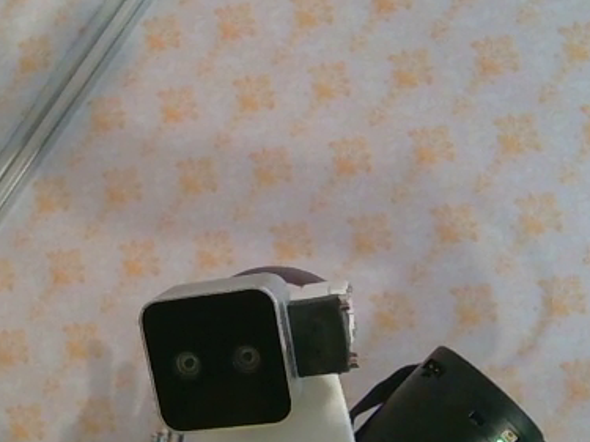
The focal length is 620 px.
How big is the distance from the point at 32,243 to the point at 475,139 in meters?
0.552

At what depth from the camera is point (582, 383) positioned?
66.8 cm

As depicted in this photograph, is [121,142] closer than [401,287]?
No

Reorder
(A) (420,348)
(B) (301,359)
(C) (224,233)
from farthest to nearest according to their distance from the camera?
(C) (224,233)
(A) (420,348)
(B) (301,359)

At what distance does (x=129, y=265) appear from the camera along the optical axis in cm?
74.9

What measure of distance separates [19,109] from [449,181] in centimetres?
51.7

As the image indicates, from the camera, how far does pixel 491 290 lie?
2.280 ft

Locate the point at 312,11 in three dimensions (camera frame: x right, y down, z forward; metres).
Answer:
(0.020, -0.251, 0.771)

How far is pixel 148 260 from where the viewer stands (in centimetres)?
74.8

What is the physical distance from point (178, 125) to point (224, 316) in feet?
2.083

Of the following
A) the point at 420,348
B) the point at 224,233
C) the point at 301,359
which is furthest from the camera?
the point at 224,233

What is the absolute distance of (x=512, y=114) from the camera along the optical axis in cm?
72.3

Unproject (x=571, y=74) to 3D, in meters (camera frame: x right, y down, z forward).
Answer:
(0.311, -0.163, 0.721)

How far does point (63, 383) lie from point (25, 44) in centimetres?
39.8

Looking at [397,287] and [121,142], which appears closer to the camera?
[397,287]

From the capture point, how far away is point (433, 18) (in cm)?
75.2

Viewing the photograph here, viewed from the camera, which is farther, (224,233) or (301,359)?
(224,233)

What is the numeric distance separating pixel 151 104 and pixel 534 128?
1.486 ft

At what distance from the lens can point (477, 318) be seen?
692 millimetres

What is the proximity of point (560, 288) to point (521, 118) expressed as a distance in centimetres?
19.6

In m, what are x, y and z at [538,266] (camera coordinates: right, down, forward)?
(0.270, 0.051, 0.693)

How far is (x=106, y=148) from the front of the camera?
2.541 feet

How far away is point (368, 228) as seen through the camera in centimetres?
72.3
